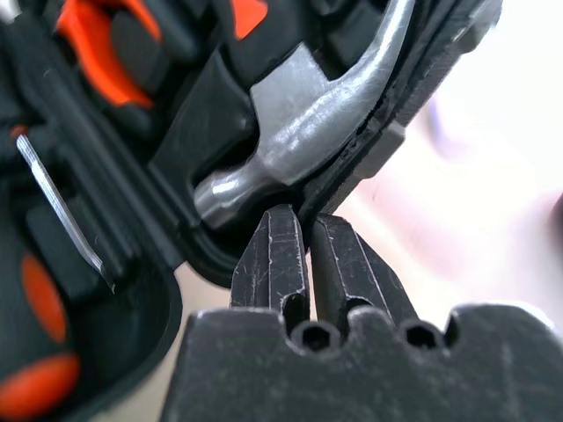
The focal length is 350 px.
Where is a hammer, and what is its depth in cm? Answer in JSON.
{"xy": [309, 133], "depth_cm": 9.5}
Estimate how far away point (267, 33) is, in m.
0.104
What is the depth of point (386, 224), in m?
0.231
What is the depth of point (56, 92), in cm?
16.6
